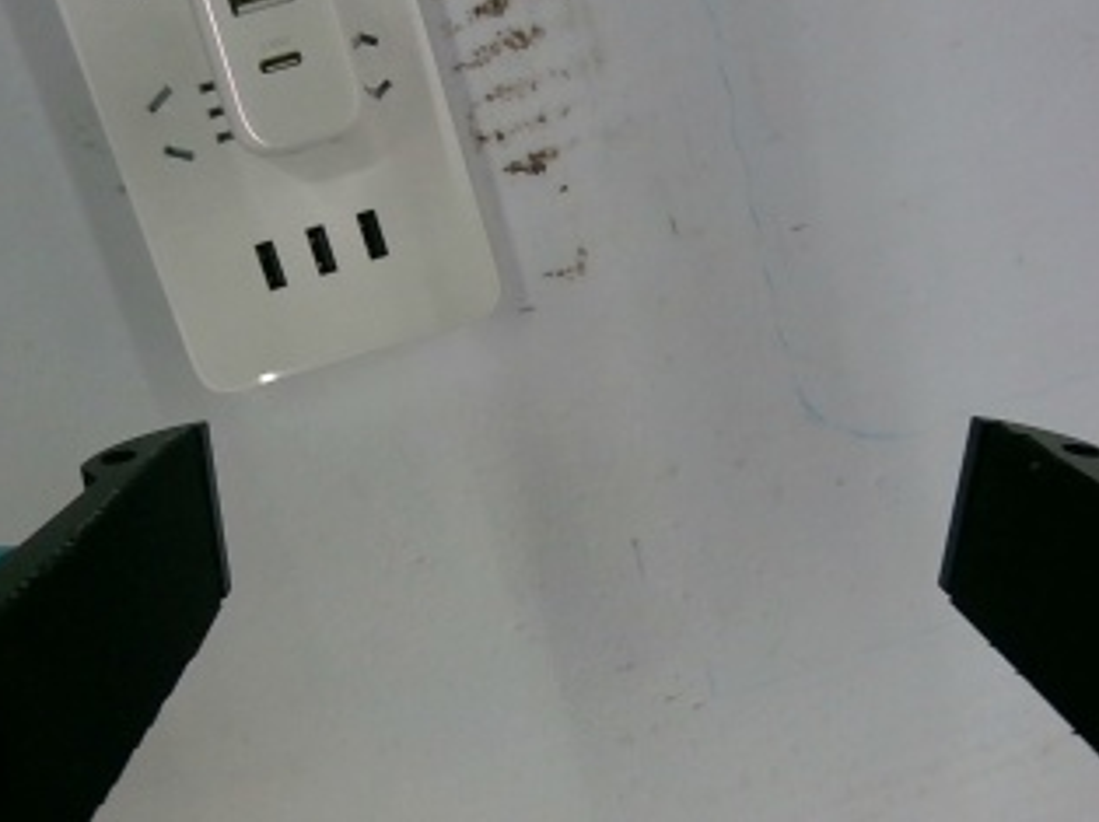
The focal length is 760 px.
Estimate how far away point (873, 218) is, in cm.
23.6
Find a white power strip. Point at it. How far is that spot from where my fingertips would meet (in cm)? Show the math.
Where the fingertips would meet: at (559, 445), depth ≈ 11.2 cm
White power strip: at (306, 204), depth ≈ 19.8 cm
Ahead = object depth − fingertip depth = 19.8 − 11.2 = 8.6 cm
Right of the fingertips ≈ -5.9 cm
Down from the fingertips ≈ -5.8 cm
Straight-line distance = √(ahead² + right² + down²) = √(8.6² + (-5.9)² + (-5.8)²) = 11.9 cm
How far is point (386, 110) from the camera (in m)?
0.195
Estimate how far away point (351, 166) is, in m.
0.197
